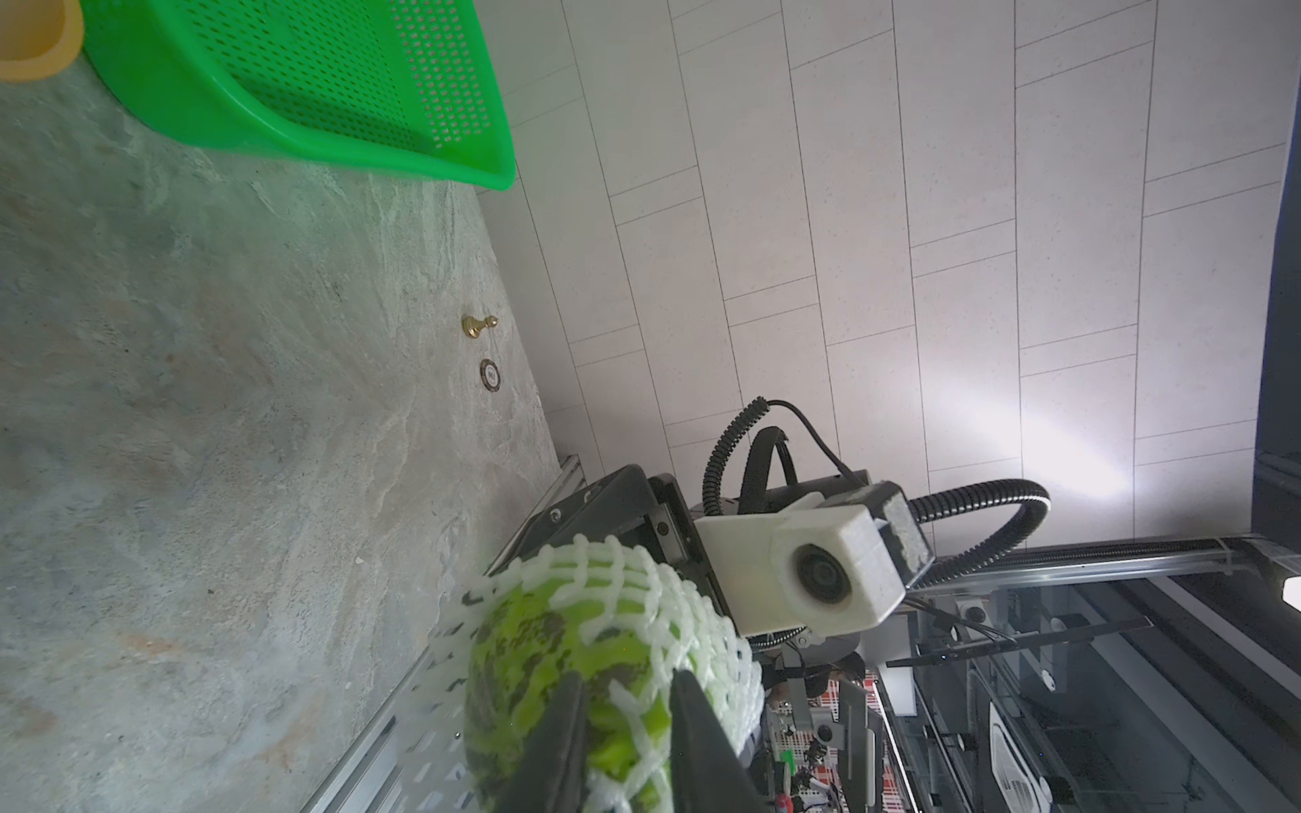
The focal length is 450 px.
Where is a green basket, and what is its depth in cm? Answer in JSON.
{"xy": [359, 82], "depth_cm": 42.9}
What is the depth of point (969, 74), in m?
0.51
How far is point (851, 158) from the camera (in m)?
0.56
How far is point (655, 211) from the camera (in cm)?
63.2
